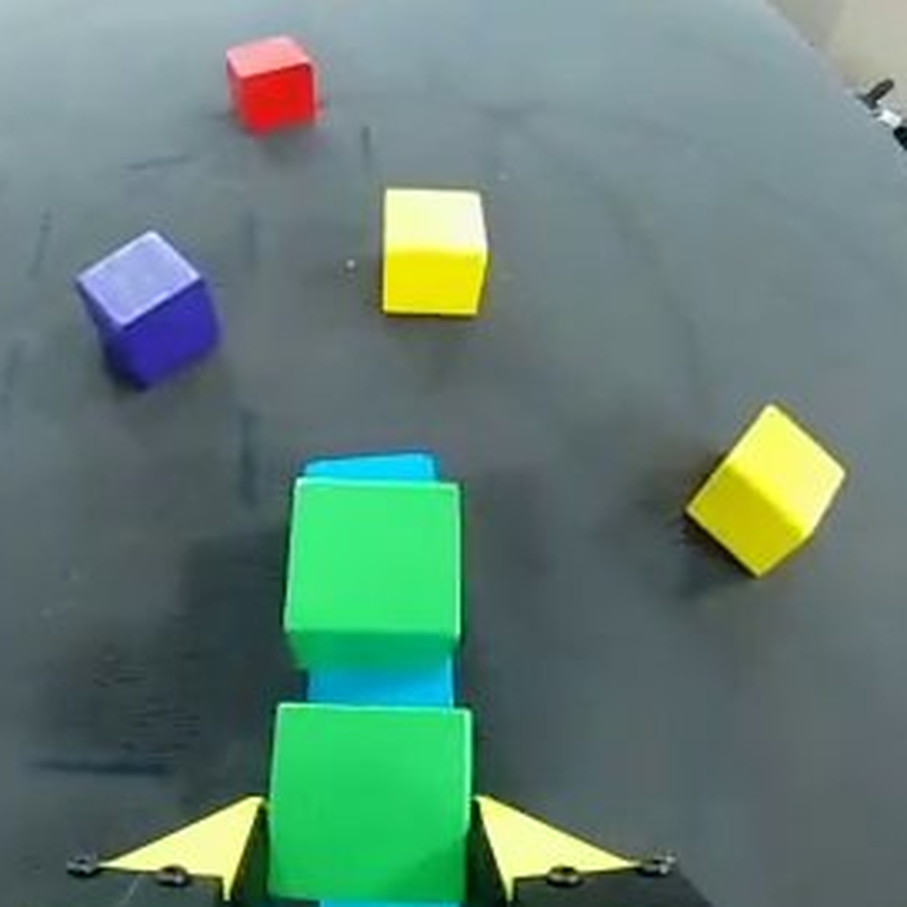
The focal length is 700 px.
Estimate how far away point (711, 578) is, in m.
0.185
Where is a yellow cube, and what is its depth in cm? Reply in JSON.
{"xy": [768, 495], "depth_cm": 16.2}
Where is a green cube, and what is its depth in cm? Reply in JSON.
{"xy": [375, 778], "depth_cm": 9.8}
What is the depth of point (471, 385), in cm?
20.9
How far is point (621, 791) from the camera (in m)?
0.163
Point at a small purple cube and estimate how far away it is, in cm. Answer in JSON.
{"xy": [145, 295], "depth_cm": 18.5}
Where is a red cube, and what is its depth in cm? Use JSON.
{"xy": [271, 75], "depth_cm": 23.7}
